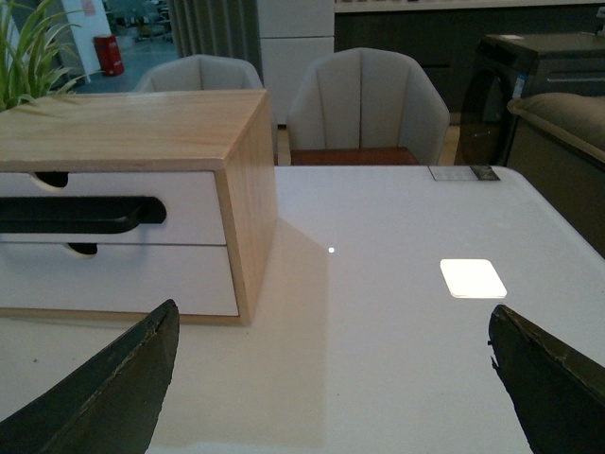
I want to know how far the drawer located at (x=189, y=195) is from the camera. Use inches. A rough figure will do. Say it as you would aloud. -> Fourteen inches.
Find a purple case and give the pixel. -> Can't see any purple case.
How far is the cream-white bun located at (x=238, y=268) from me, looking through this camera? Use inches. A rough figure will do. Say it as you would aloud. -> Not visible.
